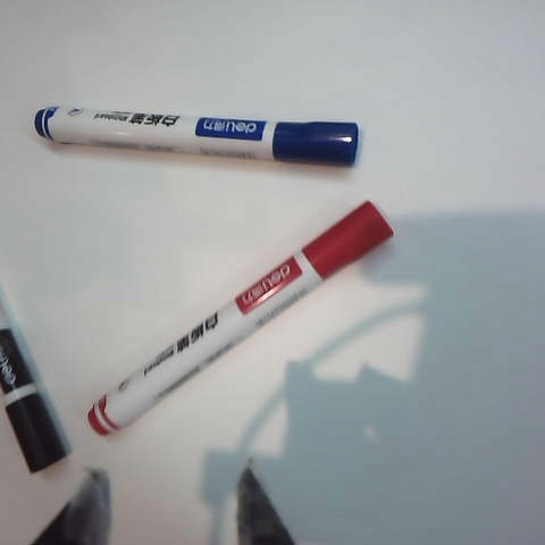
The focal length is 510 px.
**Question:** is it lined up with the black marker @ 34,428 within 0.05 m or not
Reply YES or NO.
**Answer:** NO

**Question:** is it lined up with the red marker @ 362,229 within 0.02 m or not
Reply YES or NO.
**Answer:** NO

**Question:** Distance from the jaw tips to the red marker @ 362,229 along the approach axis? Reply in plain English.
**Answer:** The forward distance from the fingertips along the gripper's pointing direction to the red marker @ 362,229 is 107 mm.

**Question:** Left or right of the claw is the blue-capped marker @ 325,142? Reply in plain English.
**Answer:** The blue-capped marker @ 325,142 lies to the gripper's right.

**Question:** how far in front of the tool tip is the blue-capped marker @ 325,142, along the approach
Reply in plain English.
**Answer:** Ignoring sideways offset, the blue-capped marker @ 325,142 is ahead of the fingertips along the approach axis by 129 mm.

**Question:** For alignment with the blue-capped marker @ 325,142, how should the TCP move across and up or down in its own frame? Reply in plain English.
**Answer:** The in-plane displacement from the gripper axis to the blue-capped marker @ 325,142 amounts to 44 mm to the right and 21 mm up.

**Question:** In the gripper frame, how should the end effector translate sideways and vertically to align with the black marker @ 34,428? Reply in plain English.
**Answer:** The alignment correction needed for the black marker @ 34,428 in the gripper's frame is 76 mm to the left and 95 mm down.

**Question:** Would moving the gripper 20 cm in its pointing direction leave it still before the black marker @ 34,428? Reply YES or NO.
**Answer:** NO

